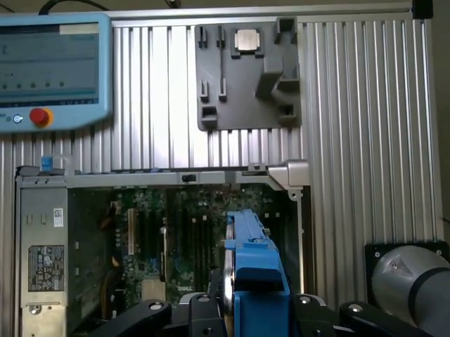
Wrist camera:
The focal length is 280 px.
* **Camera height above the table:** 55.1 centimeters
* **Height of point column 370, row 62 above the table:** 0.0 centimeters
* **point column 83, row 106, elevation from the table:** 3.8 centimeters
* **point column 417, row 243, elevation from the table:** 0.0 centimeters
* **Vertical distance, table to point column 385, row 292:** 3.8 centimeters
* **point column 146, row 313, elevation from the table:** 46.2 centimeters
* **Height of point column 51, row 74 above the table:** 3.0 centimeters
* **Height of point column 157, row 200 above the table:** 1.5 centimeters
